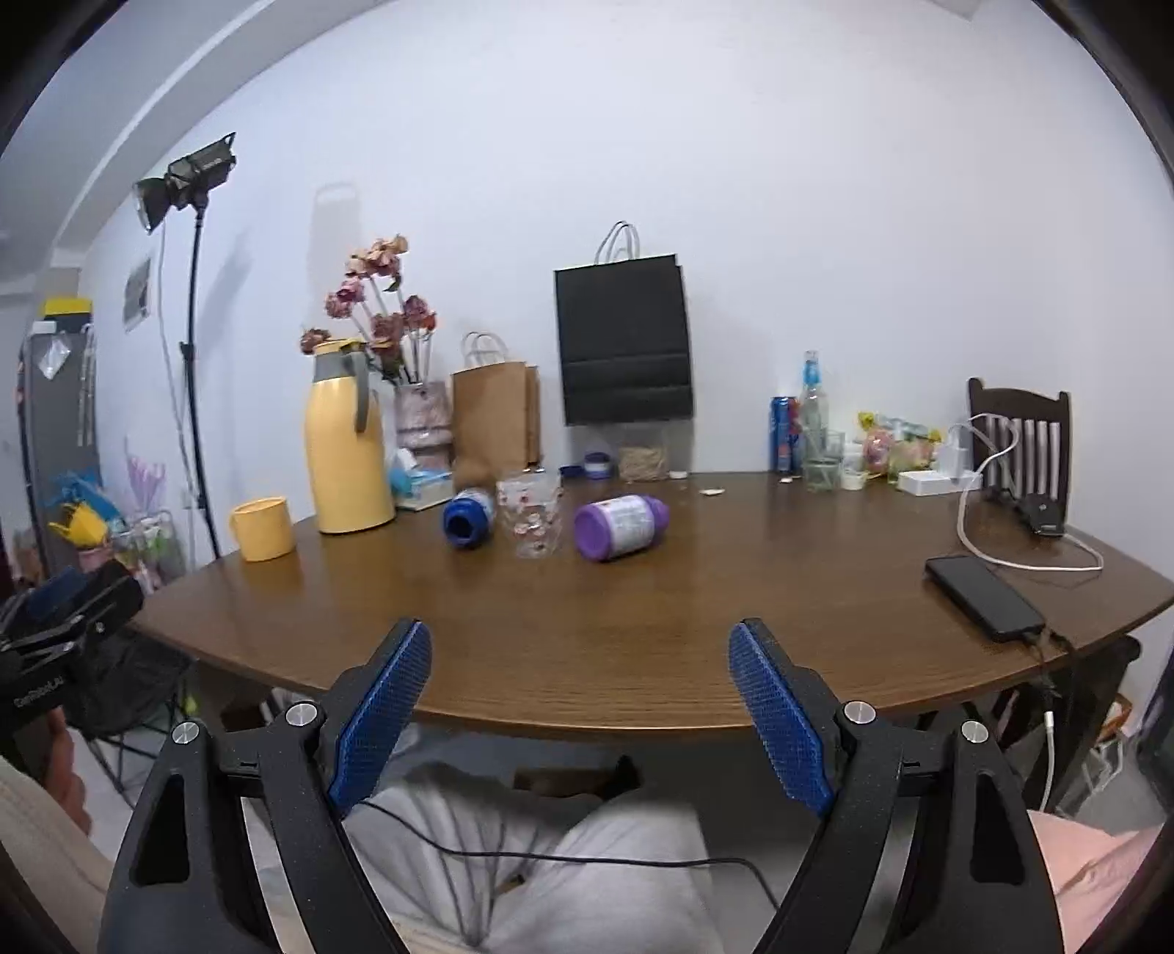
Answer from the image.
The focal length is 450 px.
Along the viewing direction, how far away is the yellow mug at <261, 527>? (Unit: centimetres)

52.6 centimetres

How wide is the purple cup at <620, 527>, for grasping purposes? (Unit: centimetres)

6.5 centimetres

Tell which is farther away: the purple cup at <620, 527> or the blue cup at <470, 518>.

the blue cup

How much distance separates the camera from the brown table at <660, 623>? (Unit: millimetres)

351 millimetres

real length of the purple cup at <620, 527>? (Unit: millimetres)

111 millimetres

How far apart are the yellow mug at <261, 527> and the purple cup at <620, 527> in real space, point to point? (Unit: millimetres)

498 millimetres

